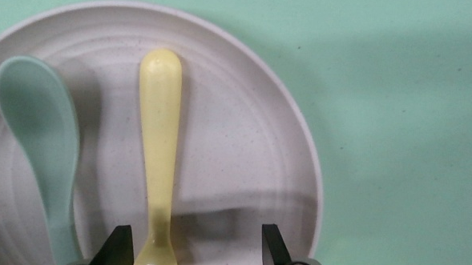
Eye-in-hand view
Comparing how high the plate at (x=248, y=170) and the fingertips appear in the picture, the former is higher.
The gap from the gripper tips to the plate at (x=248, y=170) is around 0.045 meters.
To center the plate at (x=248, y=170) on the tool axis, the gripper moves 0.028 meters to the right and 0.032 meters up.
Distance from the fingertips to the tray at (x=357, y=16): 0.143 meters.
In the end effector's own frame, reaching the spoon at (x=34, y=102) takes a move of 0.078 meters to the left, 0.071 meters up and 0.005 meters back.
